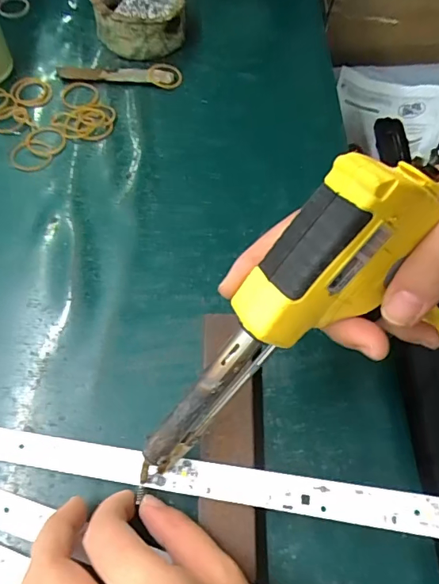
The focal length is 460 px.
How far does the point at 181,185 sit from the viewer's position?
1.181 ft

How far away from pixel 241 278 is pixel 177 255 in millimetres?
135

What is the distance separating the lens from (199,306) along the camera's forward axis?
0.310m

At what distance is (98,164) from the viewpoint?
371 mm

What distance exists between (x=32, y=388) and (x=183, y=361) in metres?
0.094

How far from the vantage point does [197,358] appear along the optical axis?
11.43 inches

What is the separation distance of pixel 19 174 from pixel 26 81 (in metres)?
0.115

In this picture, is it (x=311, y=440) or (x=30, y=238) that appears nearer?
(x=311, y=440)

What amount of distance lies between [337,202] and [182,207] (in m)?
0.191

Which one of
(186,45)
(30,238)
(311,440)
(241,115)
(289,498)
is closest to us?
(289,498)

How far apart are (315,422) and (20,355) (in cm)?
18.7

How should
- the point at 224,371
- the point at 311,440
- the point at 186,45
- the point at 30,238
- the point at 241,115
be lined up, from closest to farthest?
the point at 224,371 → the point at 311,440 → the point at 30,238 → the point at 241,115 → the point at 186,45

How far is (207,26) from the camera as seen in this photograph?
477mm

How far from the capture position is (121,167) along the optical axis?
1.207ft

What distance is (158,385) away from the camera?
0.281m

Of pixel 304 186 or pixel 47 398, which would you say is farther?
pixel 304 186

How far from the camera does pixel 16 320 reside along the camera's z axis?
302 millimetres

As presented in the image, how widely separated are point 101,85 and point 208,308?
0.801 ft

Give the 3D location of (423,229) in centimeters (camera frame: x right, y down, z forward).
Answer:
(8.4, -2.6, 19.2)

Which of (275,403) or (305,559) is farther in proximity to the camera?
(275,403)

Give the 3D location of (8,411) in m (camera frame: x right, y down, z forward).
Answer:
(-0.126, 0.071, 0.273)

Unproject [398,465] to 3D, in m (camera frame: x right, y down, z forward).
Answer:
(0.101, 0.099, 0.263)

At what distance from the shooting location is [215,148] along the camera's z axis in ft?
1.243
